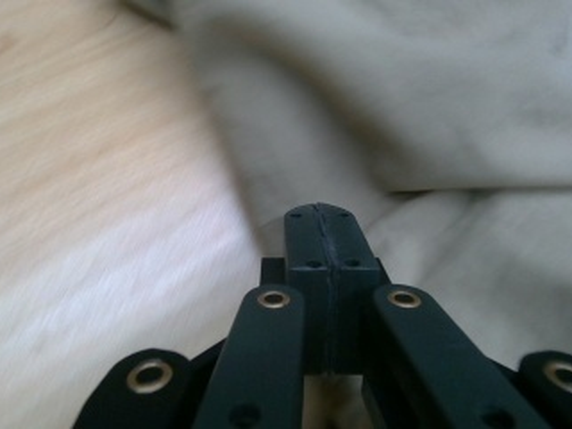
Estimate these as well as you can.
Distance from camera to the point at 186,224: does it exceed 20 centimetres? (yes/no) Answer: No.
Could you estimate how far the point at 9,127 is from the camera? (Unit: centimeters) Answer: 12.8 centimetres.
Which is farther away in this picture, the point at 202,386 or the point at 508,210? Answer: The point at 508,210.
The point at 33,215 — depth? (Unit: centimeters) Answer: 11.6 centimetres.
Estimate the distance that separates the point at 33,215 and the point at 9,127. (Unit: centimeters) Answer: 3.6 centimetres.
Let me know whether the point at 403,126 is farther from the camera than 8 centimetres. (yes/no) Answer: Yes.
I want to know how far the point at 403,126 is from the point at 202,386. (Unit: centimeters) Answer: 9.3 centimetres.
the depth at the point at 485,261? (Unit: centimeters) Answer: 10.3 centimetres.
